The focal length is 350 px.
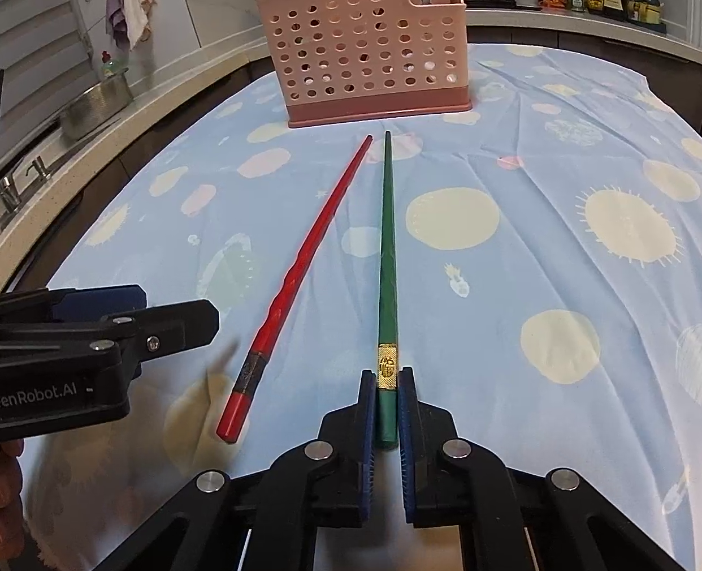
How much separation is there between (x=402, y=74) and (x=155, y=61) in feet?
3.235

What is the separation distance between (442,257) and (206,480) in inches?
5.38

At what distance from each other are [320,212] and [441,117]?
0.517 ft

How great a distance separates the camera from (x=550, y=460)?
91 millimetres

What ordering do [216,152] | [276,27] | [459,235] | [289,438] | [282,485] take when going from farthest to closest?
[216,152] → [276,27] → [459,235] → [289,438] → [282,485]

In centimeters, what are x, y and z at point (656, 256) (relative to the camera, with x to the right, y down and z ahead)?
(15.7, -1.7, 13.0)

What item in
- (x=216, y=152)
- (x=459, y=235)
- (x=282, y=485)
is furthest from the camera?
(x=216, y=152)

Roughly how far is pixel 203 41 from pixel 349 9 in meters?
0.834

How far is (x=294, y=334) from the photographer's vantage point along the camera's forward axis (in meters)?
0.152

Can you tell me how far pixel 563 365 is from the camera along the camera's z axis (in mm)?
112

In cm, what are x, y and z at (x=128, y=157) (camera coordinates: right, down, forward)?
(-39.7, -22.3, 49.6)

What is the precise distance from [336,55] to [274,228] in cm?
18.1

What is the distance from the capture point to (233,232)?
21.9cm

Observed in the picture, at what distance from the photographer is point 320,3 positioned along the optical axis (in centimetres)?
22.7

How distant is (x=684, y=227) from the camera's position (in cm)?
13.6

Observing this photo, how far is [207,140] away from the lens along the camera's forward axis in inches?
14.80

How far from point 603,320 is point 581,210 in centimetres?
7.7

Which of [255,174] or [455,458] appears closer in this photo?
[455,458]

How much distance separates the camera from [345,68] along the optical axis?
0.894 feet

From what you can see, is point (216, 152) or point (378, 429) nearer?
point (378, 429)

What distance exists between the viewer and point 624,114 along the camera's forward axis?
243mm

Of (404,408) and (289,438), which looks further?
(289,438)

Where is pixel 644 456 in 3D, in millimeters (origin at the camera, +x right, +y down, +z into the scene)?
(99, 59, 78)
